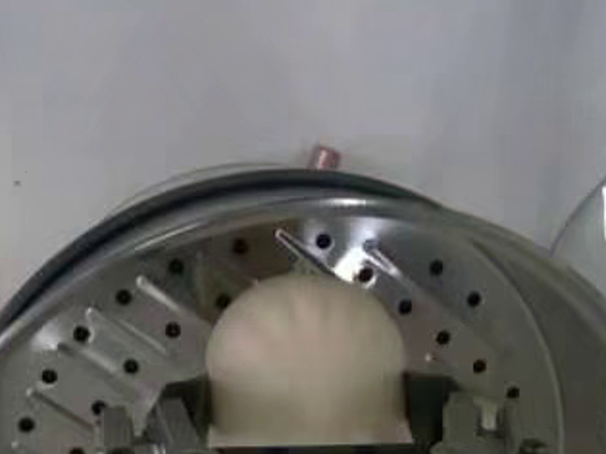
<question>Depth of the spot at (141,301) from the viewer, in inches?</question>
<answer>Depth: 10.1 inches.</answer>
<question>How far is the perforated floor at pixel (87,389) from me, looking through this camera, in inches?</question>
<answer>Maybe 10.2 inches.</answer>
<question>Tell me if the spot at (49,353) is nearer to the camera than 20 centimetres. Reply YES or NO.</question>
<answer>NO.</answer>
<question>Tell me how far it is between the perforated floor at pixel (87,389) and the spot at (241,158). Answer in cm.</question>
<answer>Just about 18.7 centimetres.</answer>
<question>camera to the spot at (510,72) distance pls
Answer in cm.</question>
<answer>I'd say 42.6 centimetres.</answer>
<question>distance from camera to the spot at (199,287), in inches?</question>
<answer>Its depth is about 10.3 inches.</answer>
